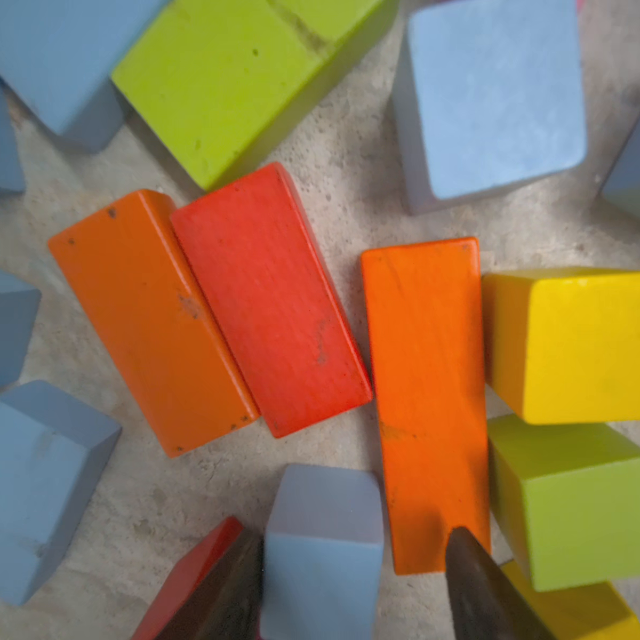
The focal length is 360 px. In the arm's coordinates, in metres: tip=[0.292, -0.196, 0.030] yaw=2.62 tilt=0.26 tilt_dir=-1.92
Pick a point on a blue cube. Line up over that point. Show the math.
Blue cube: at (323, 553)
Where the gripper would land: (358, 536)
Offset right in the picture ≈ -0.008 m
Offset up in the picture ≈ 0.001 m
Picture right, in the arm's axes = (cos(yaw), sin(yaw)) = (cos(2.62), sin(2.62)) = (-0.867, 0.498)
Picture up, in the arm's axes = (-sin(yaw), cos(yaw)) = (-0.498, -0.867)
Move = offset right * picture right + offset up * picture up = -0.008 * (-0.867, 0.498) + 0.001 * (-0.498, -0.867) = (0.006, -0.005) m
New position = tip + move = (0.292, -0.196) + (0.006, -0.005) = (0.298, -0.201) m
Distance to move = sqrt(0.006^2 + (-0.005)^2) = 0.008 m
Already lined up (within 0.02 m)? 0.008 < 0.02, so yes
